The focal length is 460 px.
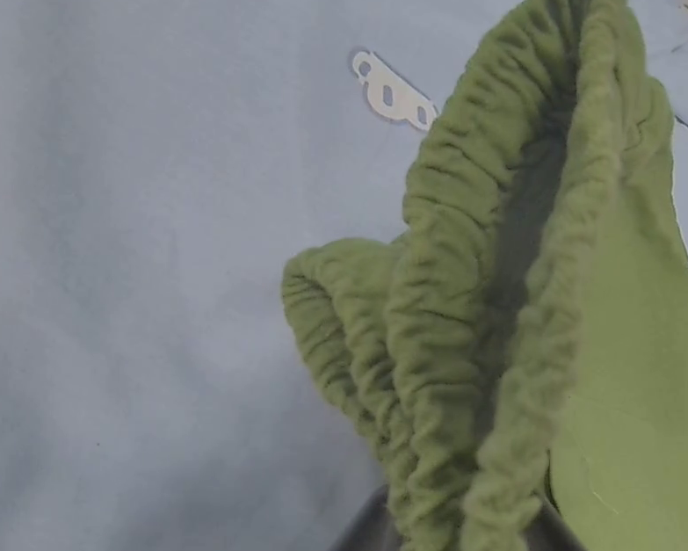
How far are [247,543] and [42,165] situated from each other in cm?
11.6

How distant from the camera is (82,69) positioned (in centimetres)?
13.1

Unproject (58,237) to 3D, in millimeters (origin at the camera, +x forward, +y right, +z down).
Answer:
(116, -77, -9)

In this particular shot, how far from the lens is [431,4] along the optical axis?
0.787 feet

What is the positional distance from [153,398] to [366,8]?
199 mm

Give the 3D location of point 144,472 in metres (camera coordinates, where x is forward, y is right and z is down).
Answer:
(0.110, -0.052, 0.049)

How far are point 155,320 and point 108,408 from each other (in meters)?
0.026

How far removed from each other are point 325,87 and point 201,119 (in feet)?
0.185

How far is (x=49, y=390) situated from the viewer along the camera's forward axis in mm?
105

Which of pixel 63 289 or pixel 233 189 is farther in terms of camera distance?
pixel 233 189

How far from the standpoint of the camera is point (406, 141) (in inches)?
7.62

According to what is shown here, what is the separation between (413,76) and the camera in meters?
0.210

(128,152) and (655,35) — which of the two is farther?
(655,35)

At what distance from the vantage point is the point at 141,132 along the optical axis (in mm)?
136

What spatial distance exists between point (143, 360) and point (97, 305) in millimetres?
19

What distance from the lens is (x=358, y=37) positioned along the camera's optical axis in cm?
19.9

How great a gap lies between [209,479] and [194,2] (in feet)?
0.538

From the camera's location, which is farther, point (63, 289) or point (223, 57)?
point (223, 57)

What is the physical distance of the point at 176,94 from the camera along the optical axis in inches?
5.73

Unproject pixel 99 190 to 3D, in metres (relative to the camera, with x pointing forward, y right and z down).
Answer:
(0.125, -0.071, -0.023)

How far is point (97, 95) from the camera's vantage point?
132mm

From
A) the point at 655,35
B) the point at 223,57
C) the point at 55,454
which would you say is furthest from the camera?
the point at 655,35

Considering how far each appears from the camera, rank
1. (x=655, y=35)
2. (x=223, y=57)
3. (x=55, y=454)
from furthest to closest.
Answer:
(x=655, y=35)
(x=223, y=57)
(x=55, y=454)
